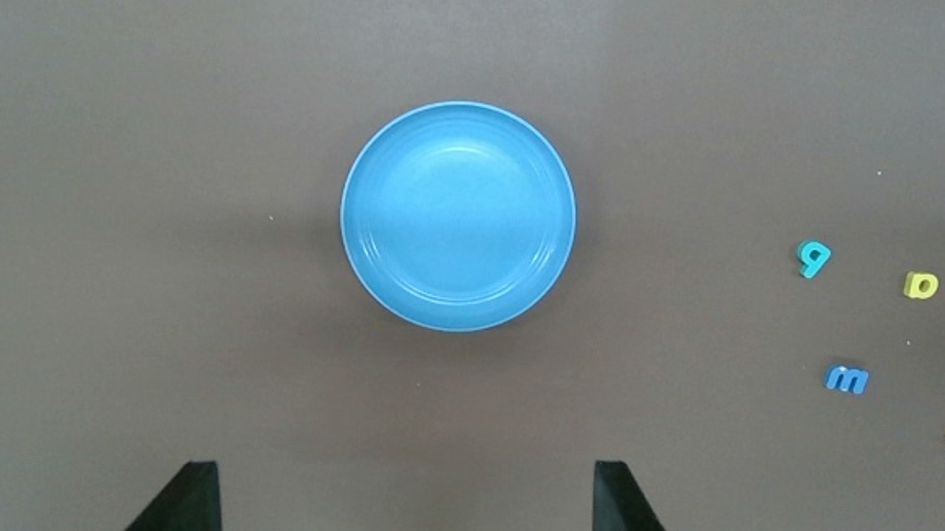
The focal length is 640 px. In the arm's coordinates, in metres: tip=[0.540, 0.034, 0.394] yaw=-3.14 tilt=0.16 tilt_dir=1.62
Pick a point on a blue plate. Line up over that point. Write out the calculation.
Blue plate: pixel (460, 213)
Going straight down, the gripper lands at: (432, 195)
Gap right in the image ~ 0.023 m
Gap up in the image ~ -0.016 m
Image right, in the arm's axes = (cos(yaw), sin(yaw)) = (cos(-3.14), sin(-3.14)) = (-1.000, -0.002)
Image up, in the arm's axes = (-sin(yaw), cos(yaw)) = (0.002, -1.000)
Move = gap right * image right + gap up * image up = 0.023 * (-1.000, -0.002) + (-0.016) * (0.002, -1.000) = (-0.023, 0.016) m
Goal = tip + move = (0.540, 0.034) + (-0.023, 0.016) = (0.517, 0.050) m
Distance to move = sqrt((-0.023)**2 + 0.016**2) = 0.028 m
Lined up to begin with (within 0.02 m)? 0.028 >= 0.02, so no
